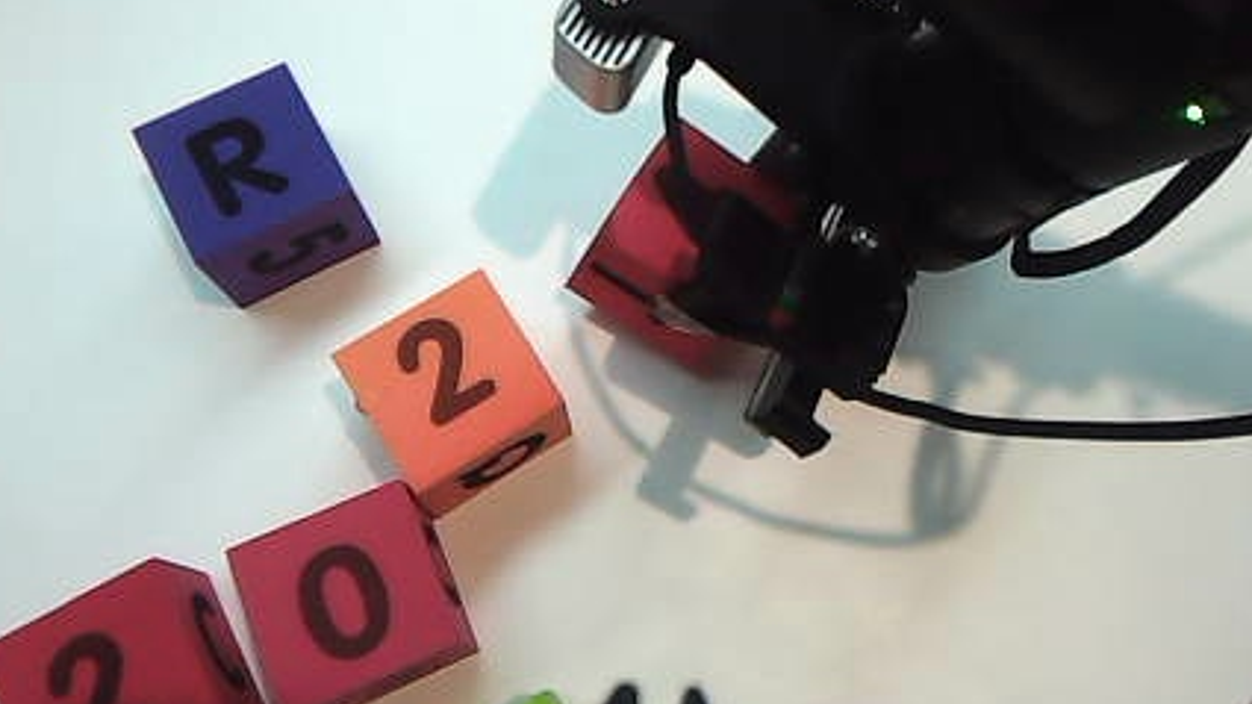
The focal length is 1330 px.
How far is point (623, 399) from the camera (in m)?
0.45
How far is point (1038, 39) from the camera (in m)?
0.26
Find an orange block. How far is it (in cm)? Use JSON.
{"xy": [449, 378], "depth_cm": 39.9}
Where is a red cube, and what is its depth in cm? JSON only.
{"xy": [352, 596], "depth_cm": 37.5}
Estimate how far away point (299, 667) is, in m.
0.37
